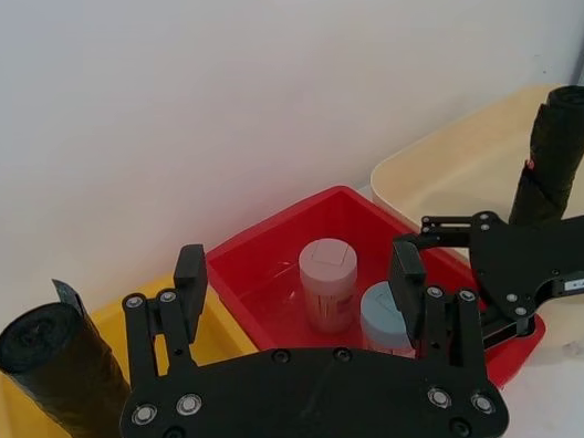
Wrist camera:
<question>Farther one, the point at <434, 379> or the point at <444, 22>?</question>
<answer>the point at <444, 22></answer>
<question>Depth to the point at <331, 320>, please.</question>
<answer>about 405 millimetres</answer>
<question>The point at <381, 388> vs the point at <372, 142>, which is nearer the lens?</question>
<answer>the point at <381, 388></answer>
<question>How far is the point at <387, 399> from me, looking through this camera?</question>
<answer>about 104 millimetres</answer>
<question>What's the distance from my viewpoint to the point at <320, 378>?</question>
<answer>about 109 millimetres</answer>
